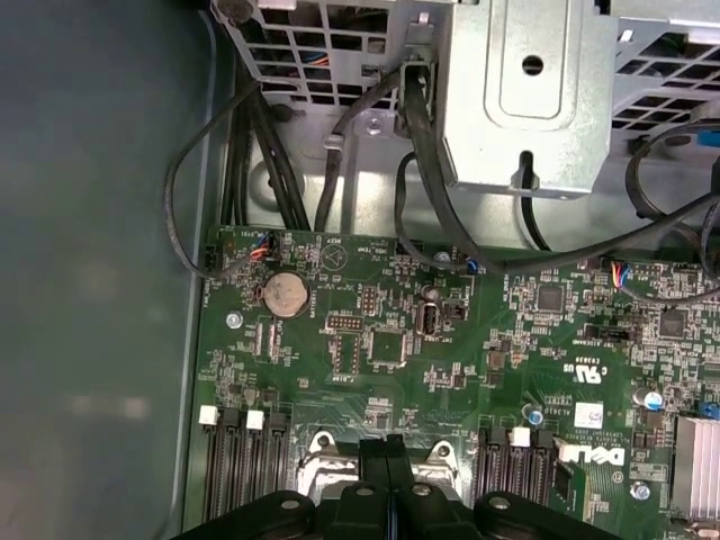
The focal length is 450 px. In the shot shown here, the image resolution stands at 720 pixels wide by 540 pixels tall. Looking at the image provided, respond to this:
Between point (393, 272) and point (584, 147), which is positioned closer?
point (584, 147)

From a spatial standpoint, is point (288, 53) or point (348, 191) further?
point (348, 191)

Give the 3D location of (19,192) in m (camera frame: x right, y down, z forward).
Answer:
(-0.077, -0.019, 0.100)

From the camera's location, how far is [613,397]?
0.678 ft

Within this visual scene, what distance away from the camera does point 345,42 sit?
0.158 m

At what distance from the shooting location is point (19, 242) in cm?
10.1

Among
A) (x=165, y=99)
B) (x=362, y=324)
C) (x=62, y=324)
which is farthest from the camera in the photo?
(x=362, y=324)

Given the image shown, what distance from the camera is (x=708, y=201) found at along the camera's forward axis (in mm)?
187

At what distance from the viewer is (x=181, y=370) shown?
200 millimetres

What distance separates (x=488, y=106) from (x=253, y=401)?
0.158 meters

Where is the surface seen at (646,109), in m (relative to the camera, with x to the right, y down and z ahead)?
(0.125, -0.071, 0.191)

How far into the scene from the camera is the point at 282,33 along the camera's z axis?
156mm

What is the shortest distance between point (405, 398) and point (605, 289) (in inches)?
4.21

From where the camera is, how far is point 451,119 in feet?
0.419

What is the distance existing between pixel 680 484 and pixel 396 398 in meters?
0.134

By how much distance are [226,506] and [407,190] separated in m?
0.172

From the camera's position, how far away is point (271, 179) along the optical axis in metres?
0.219

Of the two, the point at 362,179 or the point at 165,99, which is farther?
the point at 362,179

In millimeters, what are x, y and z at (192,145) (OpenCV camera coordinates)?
(-66, -52, 178)

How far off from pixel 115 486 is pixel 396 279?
5.34 inches

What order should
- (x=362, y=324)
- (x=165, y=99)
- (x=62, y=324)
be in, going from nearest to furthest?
(x=62, y=324) → (x=165, y=99) → (x=362, y=324)

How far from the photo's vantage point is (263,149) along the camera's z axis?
0.218 meters
